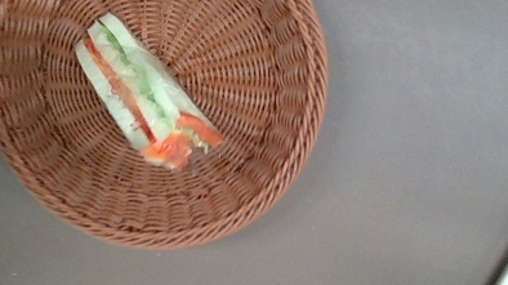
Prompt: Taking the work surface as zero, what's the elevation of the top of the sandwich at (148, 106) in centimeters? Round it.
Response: Its top is 13 centimeters up.

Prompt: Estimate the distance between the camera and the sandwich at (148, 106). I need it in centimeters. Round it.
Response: I'd say 37 centimeters.

